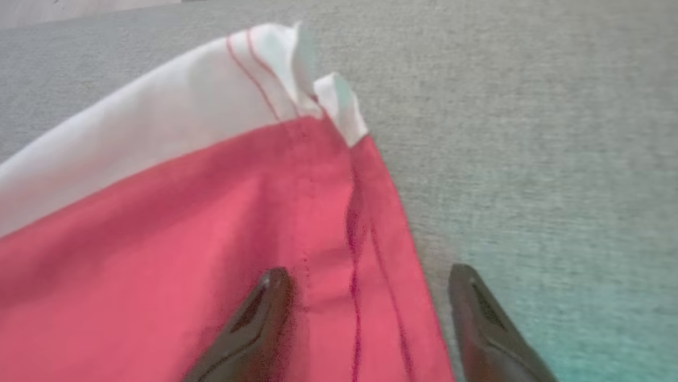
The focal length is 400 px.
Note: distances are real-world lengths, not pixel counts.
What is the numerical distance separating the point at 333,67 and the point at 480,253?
85 mm

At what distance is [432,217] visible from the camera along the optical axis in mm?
102

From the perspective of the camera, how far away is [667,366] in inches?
2.83

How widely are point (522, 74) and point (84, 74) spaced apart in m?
0.180

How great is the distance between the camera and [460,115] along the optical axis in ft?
0.386

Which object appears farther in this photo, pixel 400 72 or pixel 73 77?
pixel 73 77

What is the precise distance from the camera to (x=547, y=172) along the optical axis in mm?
101

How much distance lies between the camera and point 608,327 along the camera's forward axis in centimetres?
7.9

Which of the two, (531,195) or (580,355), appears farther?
(531,195)

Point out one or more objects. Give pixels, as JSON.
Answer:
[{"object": "garment", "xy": [128, 287]}]

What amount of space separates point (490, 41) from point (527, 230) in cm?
6.9

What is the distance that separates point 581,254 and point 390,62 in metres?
0.085

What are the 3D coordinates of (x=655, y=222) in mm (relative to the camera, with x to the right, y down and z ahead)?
(74, 7, 87)

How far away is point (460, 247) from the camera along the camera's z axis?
96mm

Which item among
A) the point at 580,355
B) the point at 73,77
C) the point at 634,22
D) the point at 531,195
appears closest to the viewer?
the point at 580,355

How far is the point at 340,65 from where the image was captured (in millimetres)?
145

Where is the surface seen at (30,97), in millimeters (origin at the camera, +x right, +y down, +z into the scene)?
(-137, -41, 188)

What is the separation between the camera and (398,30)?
147 millimetres
